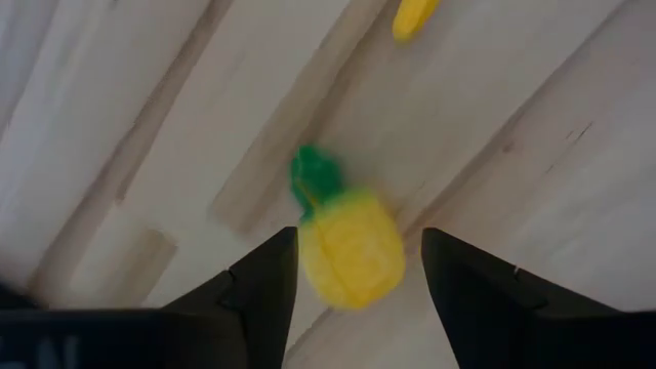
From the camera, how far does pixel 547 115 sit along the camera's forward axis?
0.160 metres

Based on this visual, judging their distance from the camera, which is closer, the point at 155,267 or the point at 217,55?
the point at 217,55

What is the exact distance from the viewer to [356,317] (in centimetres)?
20.3

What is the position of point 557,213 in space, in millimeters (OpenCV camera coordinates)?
(121, 14, 175)

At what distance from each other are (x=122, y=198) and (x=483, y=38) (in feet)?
0.677

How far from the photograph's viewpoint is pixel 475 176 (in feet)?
0.563

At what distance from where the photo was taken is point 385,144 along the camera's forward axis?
169mm

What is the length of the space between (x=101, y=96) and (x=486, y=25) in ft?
0.633

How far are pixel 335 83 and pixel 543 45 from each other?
9.7 cm

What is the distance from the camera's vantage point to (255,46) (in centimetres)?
15.9

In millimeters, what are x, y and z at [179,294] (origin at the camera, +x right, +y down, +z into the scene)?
(-94, 67, 205)

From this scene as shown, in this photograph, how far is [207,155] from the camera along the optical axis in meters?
0.177

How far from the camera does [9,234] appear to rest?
199mm

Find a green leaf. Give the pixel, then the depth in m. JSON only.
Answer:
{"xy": [317, 176], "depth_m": 0.151}

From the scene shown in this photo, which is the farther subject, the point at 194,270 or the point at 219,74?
the point at 194,270

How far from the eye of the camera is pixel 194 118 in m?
0.171

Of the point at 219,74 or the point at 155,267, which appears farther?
the point at 155,267

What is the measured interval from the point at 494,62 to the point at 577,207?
0.294ft
